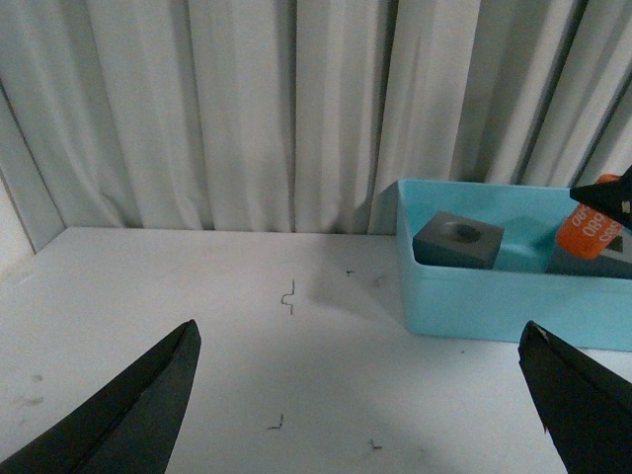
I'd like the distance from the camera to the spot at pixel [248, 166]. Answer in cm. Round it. 59
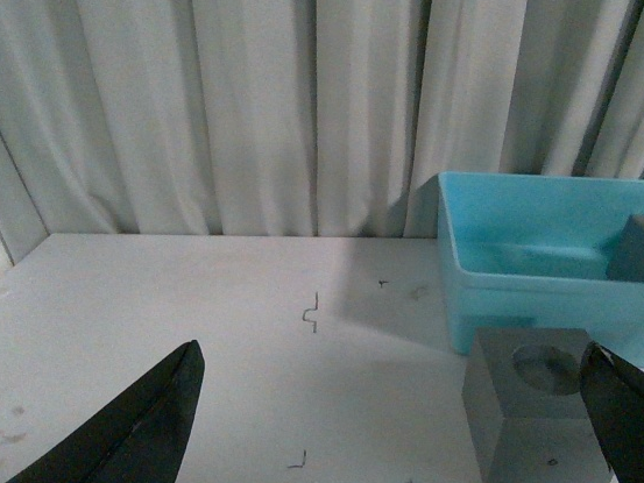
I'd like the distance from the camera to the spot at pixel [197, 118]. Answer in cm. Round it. 58
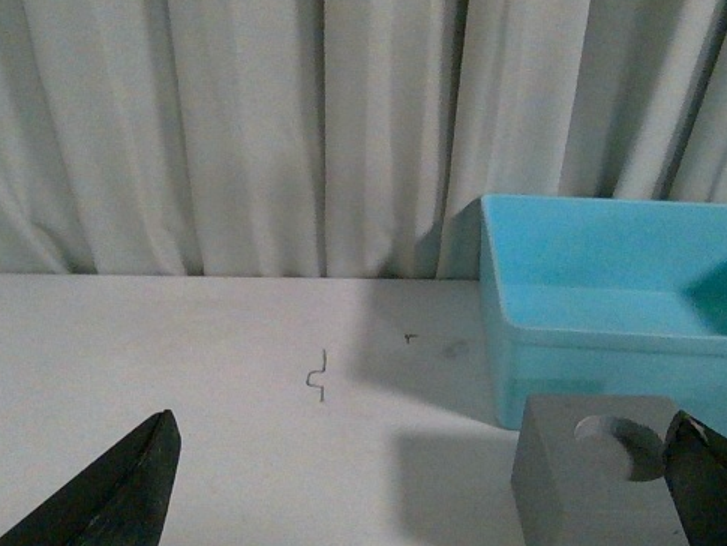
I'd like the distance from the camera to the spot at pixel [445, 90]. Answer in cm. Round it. 55
